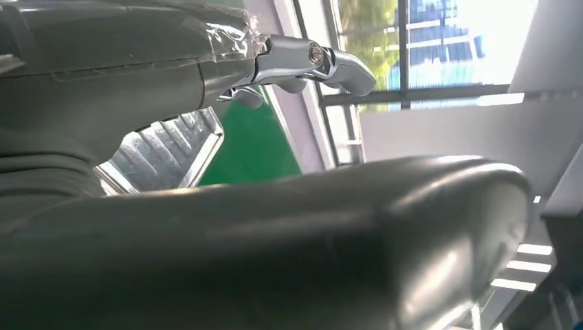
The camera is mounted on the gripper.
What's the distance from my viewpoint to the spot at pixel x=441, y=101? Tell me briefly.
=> From the lens, the spot at pixel x=441, y=101 is about 271.3 centimeters away.
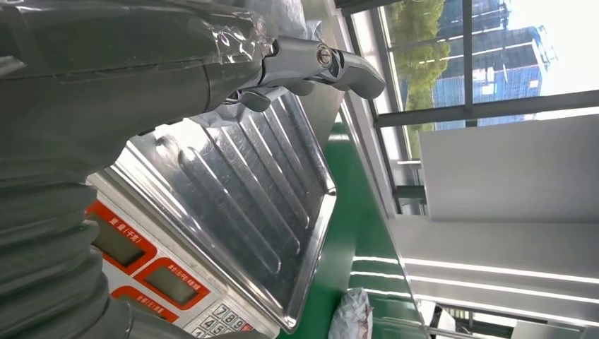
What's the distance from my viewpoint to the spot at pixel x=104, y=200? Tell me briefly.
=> From the lens, the spot at pixel x=104, y=200 is about 19.6 centimeters away.
